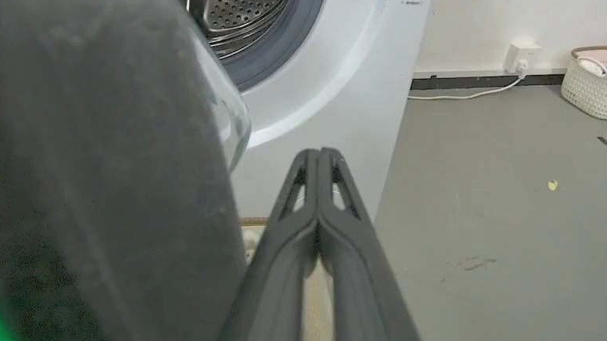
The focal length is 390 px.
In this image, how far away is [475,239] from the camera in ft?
2.510

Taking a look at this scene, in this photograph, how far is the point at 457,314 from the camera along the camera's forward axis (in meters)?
0.646

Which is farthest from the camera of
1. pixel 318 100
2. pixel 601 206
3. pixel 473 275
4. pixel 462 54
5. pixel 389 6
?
pixel 462 54

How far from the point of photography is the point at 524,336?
2.027 ft

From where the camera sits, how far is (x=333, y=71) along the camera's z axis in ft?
1.677

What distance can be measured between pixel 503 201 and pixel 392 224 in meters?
0.278

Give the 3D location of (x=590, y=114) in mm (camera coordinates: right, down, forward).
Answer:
(917, -177, 1151)

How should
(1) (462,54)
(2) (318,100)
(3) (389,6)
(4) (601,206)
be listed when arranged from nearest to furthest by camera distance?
(3) (389,6) → (2) (318,100) → (4) (601,206) → (1) (462,54)

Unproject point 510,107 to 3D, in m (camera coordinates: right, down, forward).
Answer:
(0.644, -0.193, 1.151)

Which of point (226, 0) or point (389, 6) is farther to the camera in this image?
point (226, 0)

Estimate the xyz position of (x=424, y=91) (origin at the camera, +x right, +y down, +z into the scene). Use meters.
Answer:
(0.385, -0.250, 1.200)

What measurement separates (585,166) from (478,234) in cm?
44.5

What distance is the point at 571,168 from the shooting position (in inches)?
37.14

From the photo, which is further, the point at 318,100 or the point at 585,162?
the point at 585,162

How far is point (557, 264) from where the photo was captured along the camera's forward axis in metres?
0.725

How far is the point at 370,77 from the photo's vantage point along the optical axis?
0.508 metres

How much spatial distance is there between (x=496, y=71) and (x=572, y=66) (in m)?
0.249

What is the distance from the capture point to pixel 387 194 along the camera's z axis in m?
0.845

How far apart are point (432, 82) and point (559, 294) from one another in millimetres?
719

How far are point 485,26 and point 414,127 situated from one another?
0.400 m

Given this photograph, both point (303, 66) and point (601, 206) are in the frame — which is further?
point (601, 206)

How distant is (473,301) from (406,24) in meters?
0.482

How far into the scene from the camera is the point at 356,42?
19.25 inches
